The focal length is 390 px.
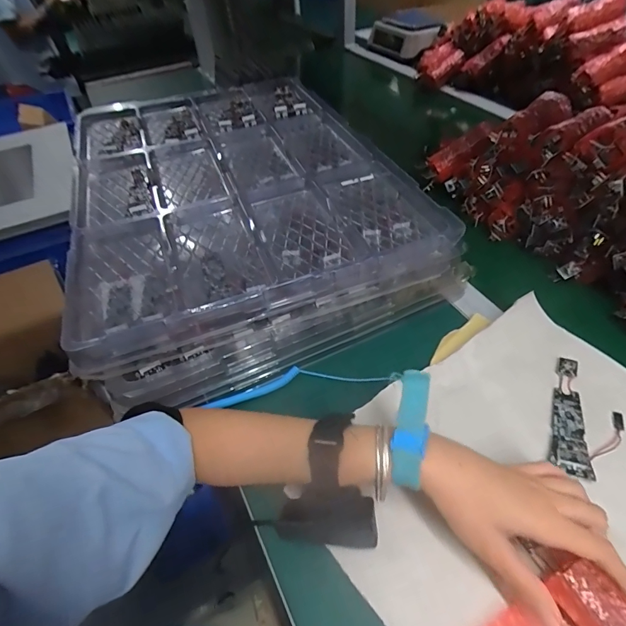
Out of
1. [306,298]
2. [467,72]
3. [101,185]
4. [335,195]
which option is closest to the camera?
[306,298]

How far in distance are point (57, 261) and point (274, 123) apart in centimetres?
45.9

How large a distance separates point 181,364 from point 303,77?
1251 mm

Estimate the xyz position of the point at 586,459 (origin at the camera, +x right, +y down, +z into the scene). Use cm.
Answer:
(23.0, 12.3, 32.8)

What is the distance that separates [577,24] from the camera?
0.722 m

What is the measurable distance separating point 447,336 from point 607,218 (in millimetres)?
215

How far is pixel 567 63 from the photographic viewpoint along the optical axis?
2.475 feet

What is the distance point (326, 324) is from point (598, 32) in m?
0.786

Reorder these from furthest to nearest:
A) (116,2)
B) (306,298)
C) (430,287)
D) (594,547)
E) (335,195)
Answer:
(116,2), (335,195), (430,287), (306,298), (594,547)

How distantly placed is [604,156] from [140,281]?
503 mm

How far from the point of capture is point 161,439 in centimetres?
29.7

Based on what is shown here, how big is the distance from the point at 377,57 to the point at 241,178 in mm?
854

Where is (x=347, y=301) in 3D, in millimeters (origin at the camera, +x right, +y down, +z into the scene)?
(36, -13, 406)

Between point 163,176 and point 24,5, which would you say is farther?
point 24,5

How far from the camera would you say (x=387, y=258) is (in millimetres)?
390

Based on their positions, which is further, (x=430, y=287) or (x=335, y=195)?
(x=335, y=195)

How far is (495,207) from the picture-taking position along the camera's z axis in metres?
0.548

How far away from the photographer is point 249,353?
384 millimetres

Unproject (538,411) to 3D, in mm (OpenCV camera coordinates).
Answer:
(212, 92, 367)

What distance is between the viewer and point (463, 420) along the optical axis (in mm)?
380

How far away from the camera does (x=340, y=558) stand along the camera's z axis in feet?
0.958

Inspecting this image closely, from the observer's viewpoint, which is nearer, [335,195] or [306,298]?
[306,298]

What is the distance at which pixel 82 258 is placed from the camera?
1.401ft
